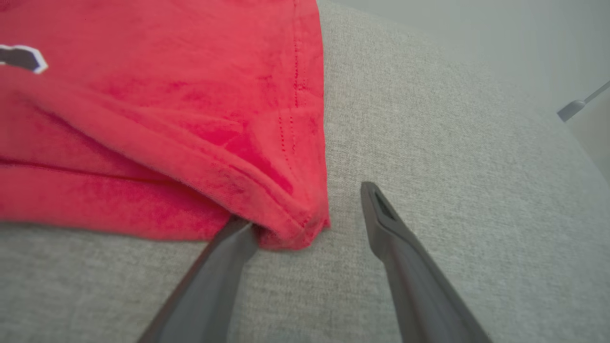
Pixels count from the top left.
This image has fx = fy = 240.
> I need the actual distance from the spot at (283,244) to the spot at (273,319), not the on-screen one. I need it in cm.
About 2.5 cm.
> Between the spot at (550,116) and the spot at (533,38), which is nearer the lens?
The spot at (550,116).
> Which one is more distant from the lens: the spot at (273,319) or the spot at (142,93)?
The spot at (142,93).
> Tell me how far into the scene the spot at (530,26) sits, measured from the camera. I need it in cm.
About 50.4 cm.
